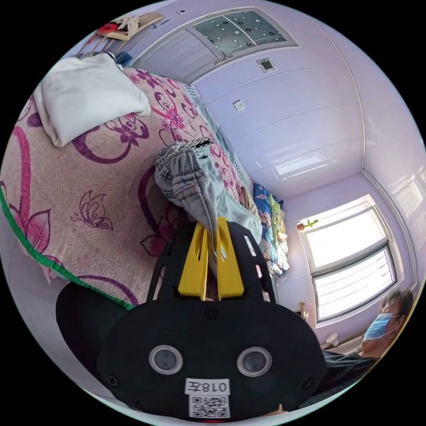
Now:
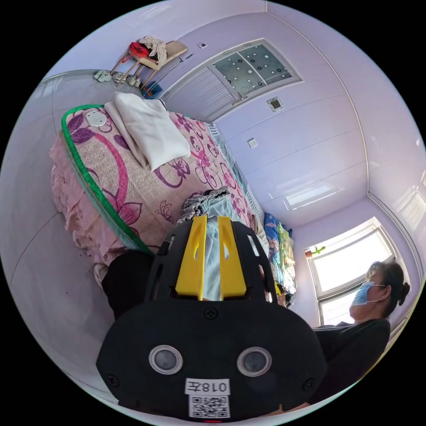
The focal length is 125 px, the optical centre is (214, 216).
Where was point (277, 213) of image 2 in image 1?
[267, 183]
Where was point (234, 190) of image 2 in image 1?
[219, 158]
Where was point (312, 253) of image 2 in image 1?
[304, 226]
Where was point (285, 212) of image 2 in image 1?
[275, 182]
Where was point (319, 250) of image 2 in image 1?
[311, 224]
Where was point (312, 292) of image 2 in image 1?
[306, 267]
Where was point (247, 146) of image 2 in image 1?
[233, 109]
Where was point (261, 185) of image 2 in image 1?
[249, 153]
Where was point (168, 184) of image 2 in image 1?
[98, 159]
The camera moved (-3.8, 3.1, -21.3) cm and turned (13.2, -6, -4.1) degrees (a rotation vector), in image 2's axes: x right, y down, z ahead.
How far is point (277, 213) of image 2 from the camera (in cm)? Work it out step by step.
Same point in image 1: (267, 183)
Lens distortion: too large to triangulate
Estimated depth ≈ 230.6 cm
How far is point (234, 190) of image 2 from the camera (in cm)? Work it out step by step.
Same point in image 1: (219, 158)
Lens distortion: small
Without the rotation = (219, 158) rotated by (-13.2, 6, 4.1) degrees = (234, 191)
Shift in y = 191 − 190 = 1 px, too small to triangulate
Estimated depth ≈ 121.1 cm
